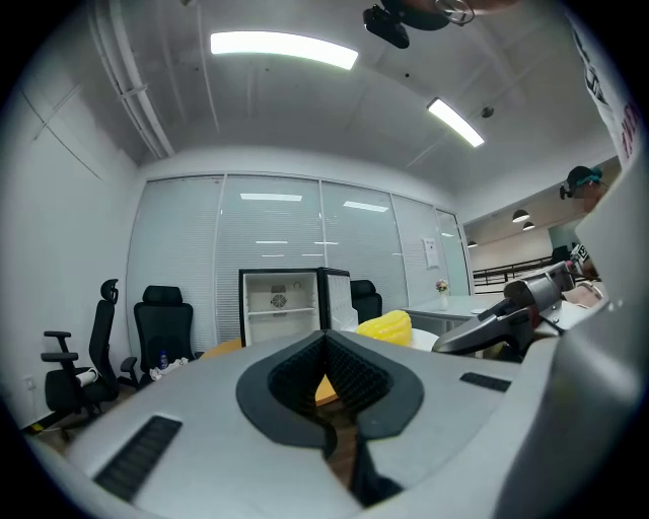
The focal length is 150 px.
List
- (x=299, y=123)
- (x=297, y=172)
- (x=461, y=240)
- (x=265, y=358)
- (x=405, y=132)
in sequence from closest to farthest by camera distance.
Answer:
1. (x=265, y=358)
2. (x=297, y=172)
3. (x=299, y=123)
4. (x=405, y=132)
5. (x=461, y=240)

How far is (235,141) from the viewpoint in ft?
4.890

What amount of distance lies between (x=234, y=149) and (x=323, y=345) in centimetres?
222.6

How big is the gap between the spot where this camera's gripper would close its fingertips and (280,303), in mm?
844

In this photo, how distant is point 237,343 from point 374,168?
8.653ft

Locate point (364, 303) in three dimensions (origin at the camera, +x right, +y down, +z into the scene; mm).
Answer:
(377, 436, 1383)

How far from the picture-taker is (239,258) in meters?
1.269

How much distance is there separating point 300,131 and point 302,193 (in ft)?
3.668

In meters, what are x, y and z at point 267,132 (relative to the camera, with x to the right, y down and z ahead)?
(-0.772, -1.693, 1.650)

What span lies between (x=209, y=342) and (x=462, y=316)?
6.901 ft

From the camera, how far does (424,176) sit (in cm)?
254.6

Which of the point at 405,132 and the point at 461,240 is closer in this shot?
the point at 405,132

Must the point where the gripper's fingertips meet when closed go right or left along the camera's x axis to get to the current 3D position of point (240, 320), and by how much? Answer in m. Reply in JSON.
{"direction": "left", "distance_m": 0.388}

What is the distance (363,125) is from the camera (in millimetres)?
2071

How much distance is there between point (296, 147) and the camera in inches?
68.18

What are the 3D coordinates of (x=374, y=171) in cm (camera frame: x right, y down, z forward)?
(75.6, -129.5, 206.9)

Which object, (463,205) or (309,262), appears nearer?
(309,262)

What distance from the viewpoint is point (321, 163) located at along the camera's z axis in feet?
5.881

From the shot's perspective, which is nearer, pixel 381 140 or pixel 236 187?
pixel 236 187

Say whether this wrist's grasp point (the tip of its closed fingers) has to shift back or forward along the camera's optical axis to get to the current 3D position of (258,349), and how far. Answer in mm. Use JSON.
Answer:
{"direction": "back", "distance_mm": 33}

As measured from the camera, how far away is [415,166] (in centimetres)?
251.3

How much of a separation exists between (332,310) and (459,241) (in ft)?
11.149

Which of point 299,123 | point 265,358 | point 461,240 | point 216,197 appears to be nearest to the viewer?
point 265,358

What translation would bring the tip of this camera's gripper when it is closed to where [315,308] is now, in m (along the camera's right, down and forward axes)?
(-0.053, 0.211, 0.654)

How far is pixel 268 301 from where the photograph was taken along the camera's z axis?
0.855m

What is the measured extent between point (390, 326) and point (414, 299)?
2009 mm

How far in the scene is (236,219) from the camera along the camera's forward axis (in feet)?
4.367
